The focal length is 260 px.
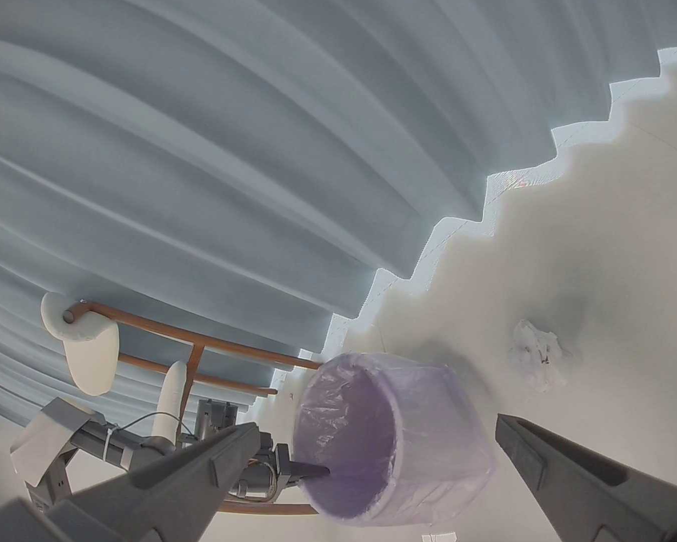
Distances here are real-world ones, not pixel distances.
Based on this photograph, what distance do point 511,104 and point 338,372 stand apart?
55.7cm

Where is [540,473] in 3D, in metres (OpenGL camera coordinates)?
(0.059, -0.060, -0.048)

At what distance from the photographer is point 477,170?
0.519m

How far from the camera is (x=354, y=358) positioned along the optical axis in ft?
1.123

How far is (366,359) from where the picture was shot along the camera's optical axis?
0.329 m

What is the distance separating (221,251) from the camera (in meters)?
0.537

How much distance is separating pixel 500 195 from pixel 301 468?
70.1 cm

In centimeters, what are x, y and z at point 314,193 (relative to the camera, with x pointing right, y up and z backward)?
(-4.5, 14.2, -47.5)

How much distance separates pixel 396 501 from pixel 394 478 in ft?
0.115

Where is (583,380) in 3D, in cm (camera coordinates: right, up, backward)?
(36.4, -15.8, -25.9)

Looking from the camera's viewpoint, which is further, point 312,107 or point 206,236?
point 206,236

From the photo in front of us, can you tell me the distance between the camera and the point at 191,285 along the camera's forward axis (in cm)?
62.5

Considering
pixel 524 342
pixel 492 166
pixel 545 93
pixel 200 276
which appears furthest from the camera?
pixel 200 276

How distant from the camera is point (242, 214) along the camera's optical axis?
0.552m

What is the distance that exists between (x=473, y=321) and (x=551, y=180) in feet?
1.208

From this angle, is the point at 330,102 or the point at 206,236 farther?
the point at 206,236

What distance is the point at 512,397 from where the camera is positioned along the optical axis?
33.9 centimetres

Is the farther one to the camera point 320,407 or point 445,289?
point 445,289

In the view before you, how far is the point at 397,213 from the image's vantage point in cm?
57.8

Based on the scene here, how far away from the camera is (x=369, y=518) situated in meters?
0.207

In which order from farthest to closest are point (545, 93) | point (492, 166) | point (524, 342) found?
point (492, 166)
point (545, 93)
point (524, 342)

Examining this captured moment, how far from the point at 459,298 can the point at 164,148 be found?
0.688 m

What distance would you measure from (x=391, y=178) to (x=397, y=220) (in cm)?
9.5
